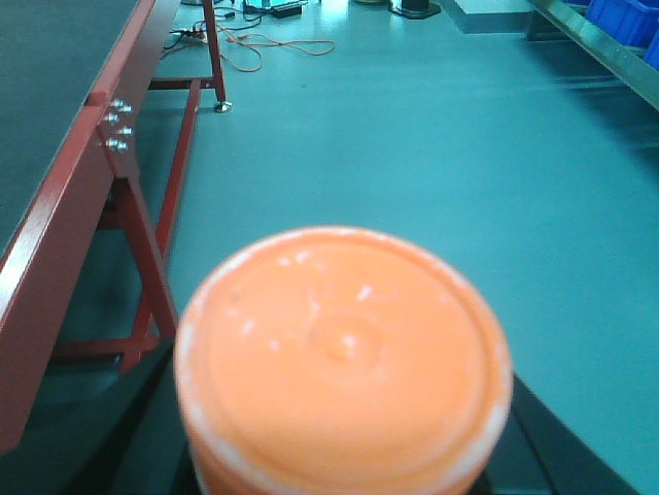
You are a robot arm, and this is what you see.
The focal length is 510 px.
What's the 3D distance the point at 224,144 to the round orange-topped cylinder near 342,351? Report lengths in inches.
Approx. 81.8 inches

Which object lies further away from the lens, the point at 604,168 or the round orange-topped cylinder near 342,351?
The point at 604,168

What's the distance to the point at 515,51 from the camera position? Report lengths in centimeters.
Approx. 277.8 centimeters

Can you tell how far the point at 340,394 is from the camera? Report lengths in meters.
Approx. 0.079 meters

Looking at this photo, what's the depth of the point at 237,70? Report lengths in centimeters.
Approx. 259.8 centimeters

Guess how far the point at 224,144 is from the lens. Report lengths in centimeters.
Approx. 209.5 centimeters

